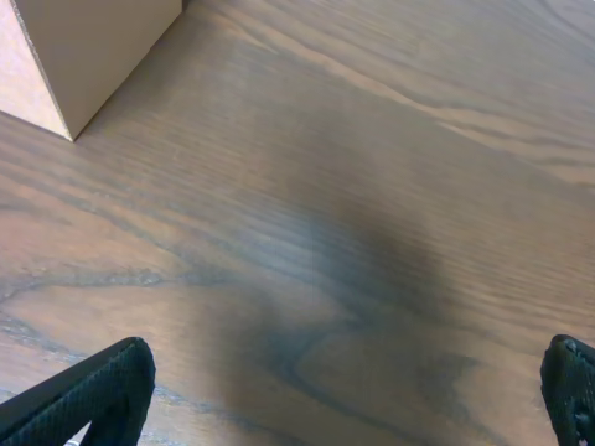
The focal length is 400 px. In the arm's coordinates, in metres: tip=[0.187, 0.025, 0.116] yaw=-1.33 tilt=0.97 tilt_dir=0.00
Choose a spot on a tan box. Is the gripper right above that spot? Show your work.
Tan box: at (81, 51)
Spot straight below the gripper: (262, 407)
Gap right in the image ~ -0.115 m
Gap up in the image ~ 0.156 m
Image right, in the arm's axes = (cos(yaw), sin(yaw)) = (cos(-1.33), sin(-1.33)) = (0.238, -0.971)
Image up, in the arm's axes = (-sin(yaw), cos(yaw)) = (0.971, 0.238)
Move = gap right * image right + gap up * image up = -0.115 * (0.238, -0.971) + 0.156 * (0.971, 0.238) = (0.124, 0.149) m
Target = tip + move = (0.187, 0.025) + (0.124, 0.149) = (0.311, 0.174) m
Distance to move = sqrt(0.124**2 + 0.149**2) = 0.194 m
Lined up (within 0.02 m)? 0.194 >= 0.02, so no
